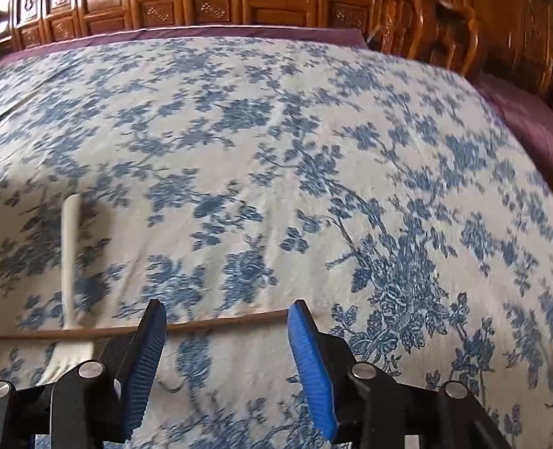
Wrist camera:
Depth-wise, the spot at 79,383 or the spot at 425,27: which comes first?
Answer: The spot at 79,383.
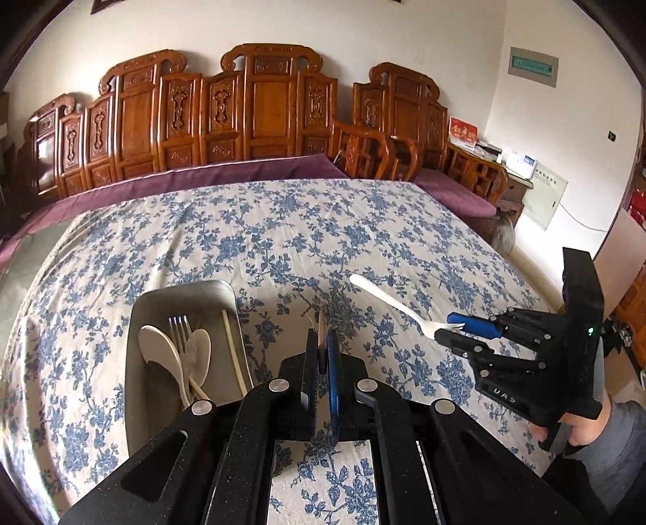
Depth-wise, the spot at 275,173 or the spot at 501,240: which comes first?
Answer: The spot at 275,173.
